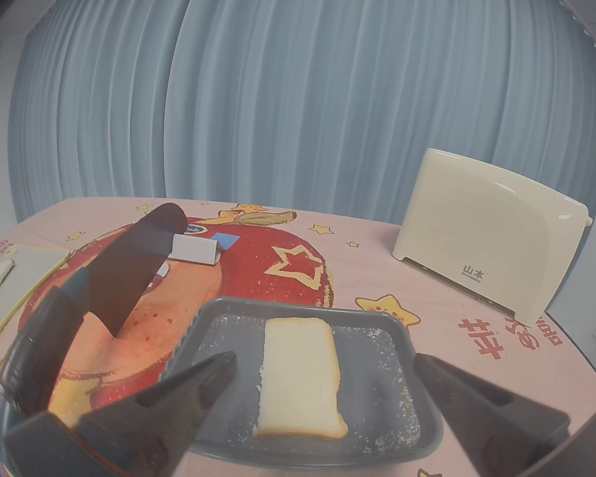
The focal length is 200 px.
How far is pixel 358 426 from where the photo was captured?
7.4 cm

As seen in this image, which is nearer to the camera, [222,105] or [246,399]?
[246,399]

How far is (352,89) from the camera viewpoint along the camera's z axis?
0.699 m

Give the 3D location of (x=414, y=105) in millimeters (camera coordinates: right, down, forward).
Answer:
(481, -593, 698)

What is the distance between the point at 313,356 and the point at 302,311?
1.65 inches

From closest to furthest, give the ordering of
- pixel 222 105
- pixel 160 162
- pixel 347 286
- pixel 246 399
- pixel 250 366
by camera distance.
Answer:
1. pixel 246 399
2. pixel 250 366
3. pixel 347 286
4. pixel 222 105
5. pixel 160 162

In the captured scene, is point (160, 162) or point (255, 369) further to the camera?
point (160, 162)

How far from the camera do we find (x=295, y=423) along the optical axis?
72mm

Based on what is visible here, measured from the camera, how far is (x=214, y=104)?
783mm

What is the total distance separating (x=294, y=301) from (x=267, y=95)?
2.915ft

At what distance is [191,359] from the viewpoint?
0.108 m

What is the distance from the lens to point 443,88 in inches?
24.86

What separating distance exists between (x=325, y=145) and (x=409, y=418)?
2.914 feet

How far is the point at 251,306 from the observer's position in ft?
0.486

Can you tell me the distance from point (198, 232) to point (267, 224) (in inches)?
4.38

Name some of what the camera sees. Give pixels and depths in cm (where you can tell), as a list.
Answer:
- cream toaster (490, 232): 16.3 cm
- dark grey plate (210, 344): 12.0 cm
- knife (88, 294)

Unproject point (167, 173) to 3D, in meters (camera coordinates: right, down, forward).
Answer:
(-0.629, -0.316, 0.880)

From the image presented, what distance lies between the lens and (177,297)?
16.3 centimetres
